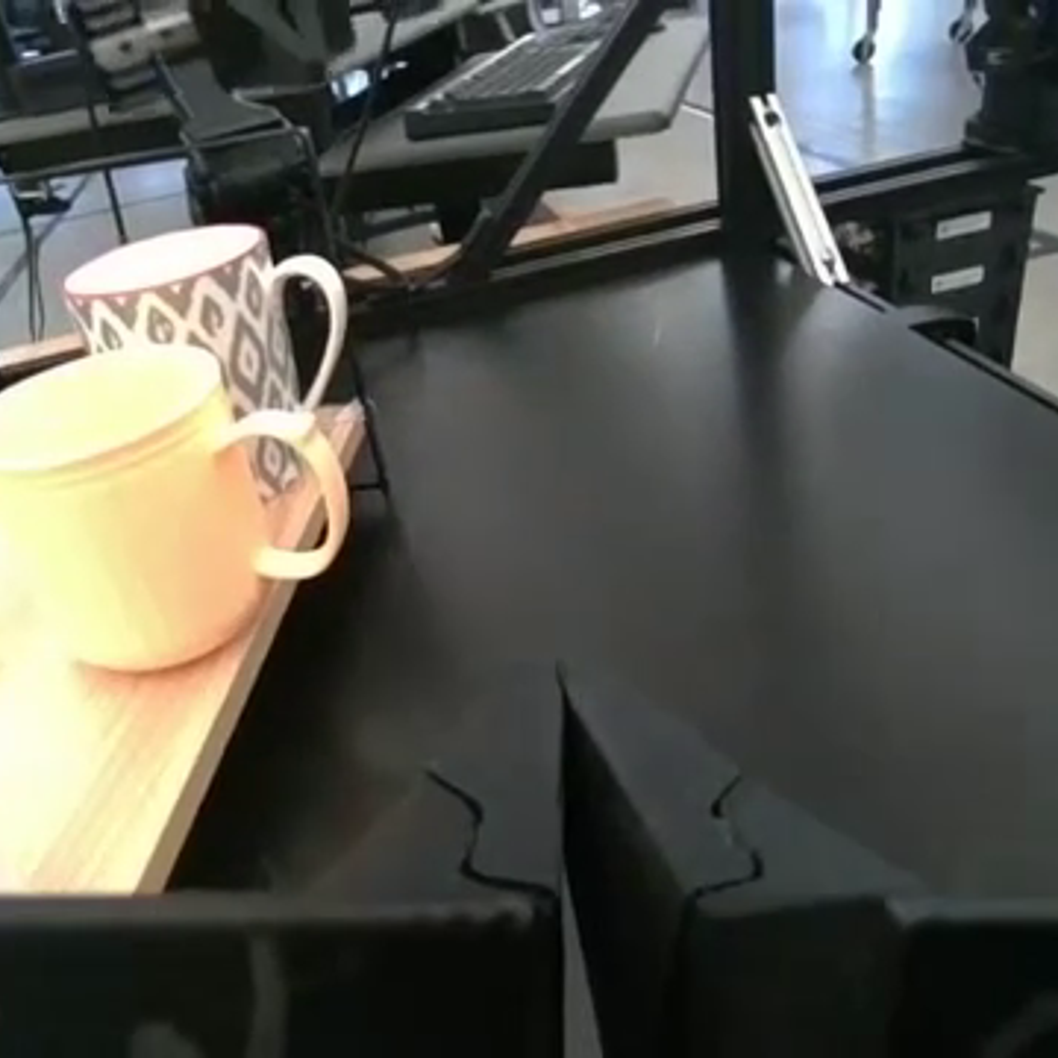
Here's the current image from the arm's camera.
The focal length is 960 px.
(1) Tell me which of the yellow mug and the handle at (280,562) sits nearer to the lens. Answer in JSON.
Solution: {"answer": "yellow mug"}
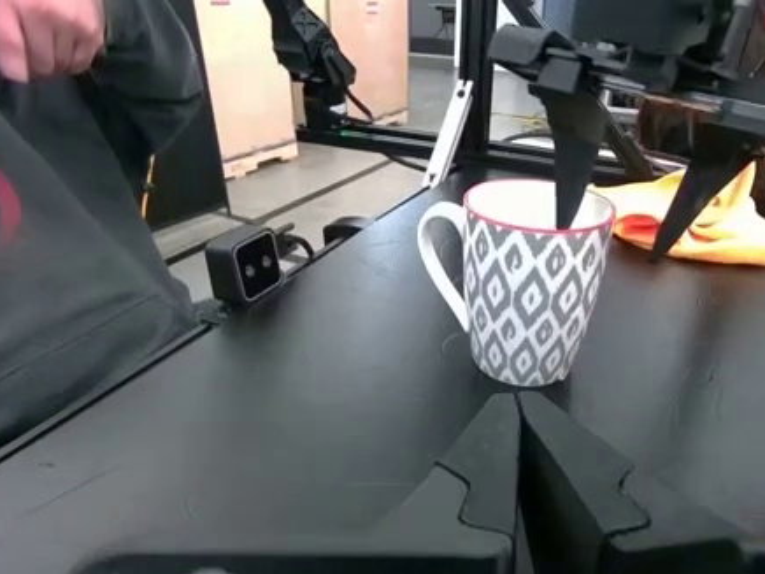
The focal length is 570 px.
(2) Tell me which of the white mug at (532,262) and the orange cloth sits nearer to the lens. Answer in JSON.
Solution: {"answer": "white mug"}
